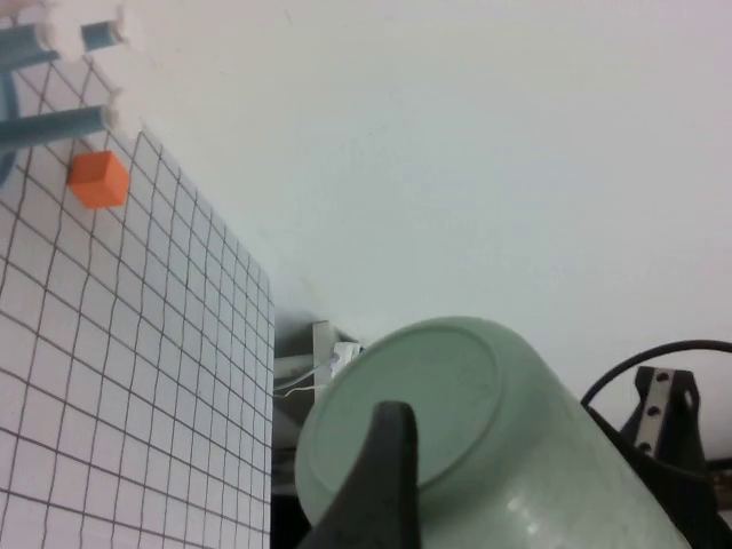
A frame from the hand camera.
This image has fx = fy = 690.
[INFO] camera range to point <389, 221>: 65.6 cm.
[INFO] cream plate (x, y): Not found.
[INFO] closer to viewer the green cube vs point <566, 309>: Not found.
